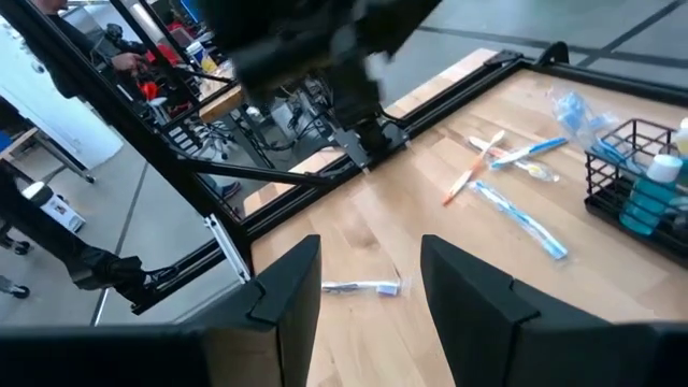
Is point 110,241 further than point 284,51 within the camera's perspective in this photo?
Yes

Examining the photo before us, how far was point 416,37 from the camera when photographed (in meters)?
3.576

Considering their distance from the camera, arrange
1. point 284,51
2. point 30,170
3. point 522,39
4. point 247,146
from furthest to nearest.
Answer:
1. point 30,170
2. point 522,39
3. point 247,146
4. point 284,51

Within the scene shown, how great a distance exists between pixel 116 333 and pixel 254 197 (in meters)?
0.890

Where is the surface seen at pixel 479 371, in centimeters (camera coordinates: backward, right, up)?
(-7.2, 2.8, -3.7)

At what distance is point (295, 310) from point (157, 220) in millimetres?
3564

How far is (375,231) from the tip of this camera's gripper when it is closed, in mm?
507

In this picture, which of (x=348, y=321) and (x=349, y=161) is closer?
(x=348, y=321)

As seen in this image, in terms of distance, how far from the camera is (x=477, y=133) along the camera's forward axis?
67.4 centimetres

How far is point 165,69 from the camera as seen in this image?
1819 mm

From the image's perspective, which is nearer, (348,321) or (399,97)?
(348,321)

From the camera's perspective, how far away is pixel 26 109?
4.919m

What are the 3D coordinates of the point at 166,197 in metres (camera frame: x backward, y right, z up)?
(-3.505, -1.781, -0.065)

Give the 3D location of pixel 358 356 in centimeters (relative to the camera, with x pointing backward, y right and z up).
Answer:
(-45.8, 2.1, -21.8)

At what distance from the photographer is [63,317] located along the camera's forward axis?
260.2 centimetres

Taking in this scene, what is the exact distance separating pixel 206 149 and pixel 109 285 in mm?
1447

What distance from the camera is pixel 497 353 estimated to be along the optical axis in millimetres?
65

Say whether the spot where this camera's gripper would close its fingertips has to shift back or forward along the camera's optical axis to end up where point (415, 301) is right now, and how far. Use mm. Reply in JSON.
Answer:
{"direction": "forward", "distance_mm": 368}

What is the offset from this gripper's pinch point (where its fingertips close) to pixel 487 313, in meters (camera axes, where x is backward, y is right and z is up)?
(0.041, 0.018, -0.005)

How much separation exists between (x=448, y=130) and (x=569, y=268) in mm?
382

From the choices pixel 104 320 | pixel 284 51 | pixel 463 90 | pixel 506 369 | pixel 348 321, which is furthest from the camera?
pixel 104 320

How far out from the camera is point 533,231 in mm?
467

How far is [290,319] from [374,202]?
606mm

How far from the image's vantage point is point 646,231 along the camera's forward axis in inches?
15.18

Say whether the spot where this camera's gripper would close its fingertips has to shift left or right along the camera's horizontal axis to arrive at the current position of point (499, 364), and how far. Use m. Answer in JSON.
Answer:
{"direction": "right", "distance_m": 0.019}

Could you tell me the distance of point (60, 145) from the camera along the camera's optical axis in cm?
519.6

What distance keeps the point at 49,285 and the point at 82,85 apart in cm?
360.7
